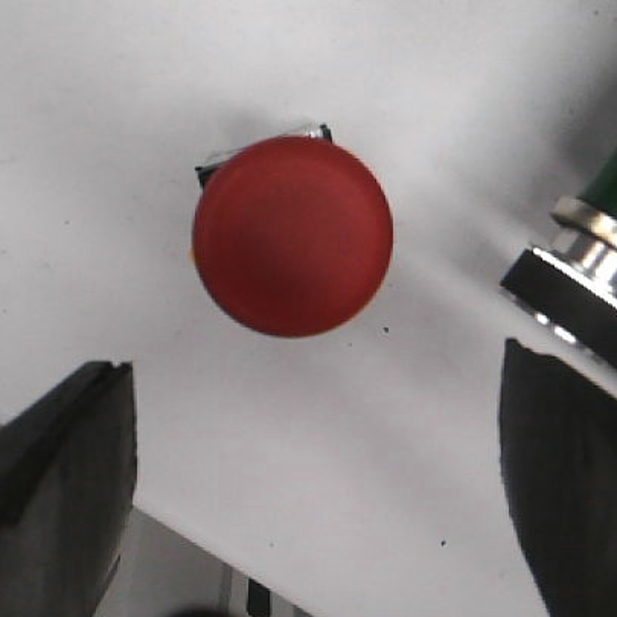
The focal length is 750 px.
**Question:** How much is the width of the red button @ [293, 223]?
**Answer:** about 4 cm

